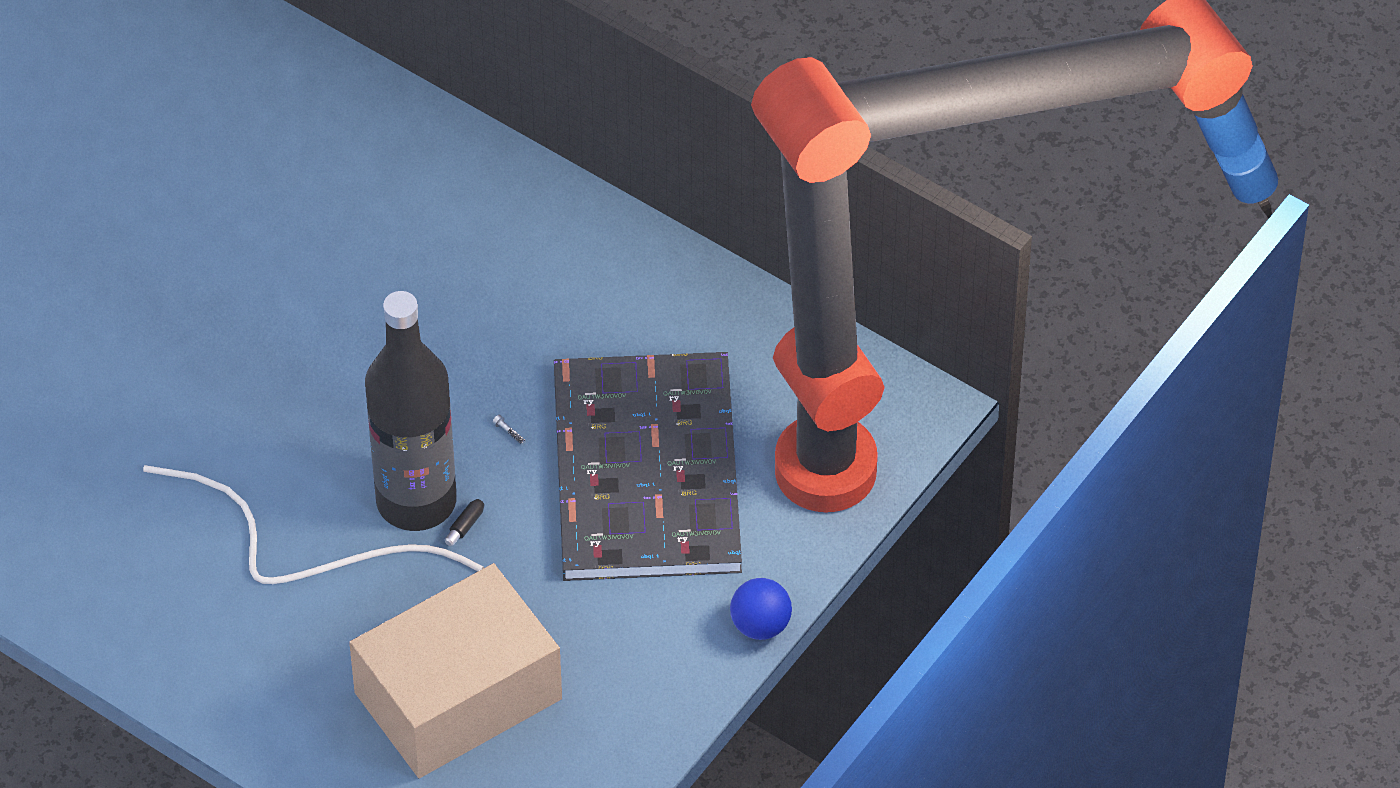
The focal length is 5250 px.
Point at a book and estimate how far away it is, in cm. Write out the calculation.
Pixel: (646, 466)
Edges: (558, 470), (734, 462)
Apparent size = √((734 - 558)² + (470 - 462)²) = 176 px
Actual size ≈ 16.5 cm
Depth = focal length × actual size / apparent size = 5250 × 16.5 / 176 = 492.2 cm
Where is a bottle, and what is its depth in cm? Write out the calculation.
Pixel: (410, 424)
Edges: (368, 414), (450, 407)
Apparent size = √((450 - 368)² + (414 - 407)²) = 82 px
Actual size ≈ 7.5 cm
Depth = focal length × actual size / apparent size = 5250 × 7.5 / 82 = 480.2 cm
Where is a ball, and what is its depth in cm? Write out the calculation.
Pixel: (760, 608)
Edges: (730, 609), (791, 609)
Apparent size = 791 - 730 = 61 px
Actual size ≈ 5.6 cm
Depth = focal length × actual size / apparent size = 5250 × 5.6 / 61 = 482.0 cm
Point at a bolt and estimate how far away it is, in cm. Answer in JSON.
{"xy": [508, 429], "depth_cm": 496.4}
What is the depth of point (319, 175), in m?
5.16
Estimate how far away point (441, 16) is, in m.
5.12
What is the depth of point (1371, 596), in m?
5.85
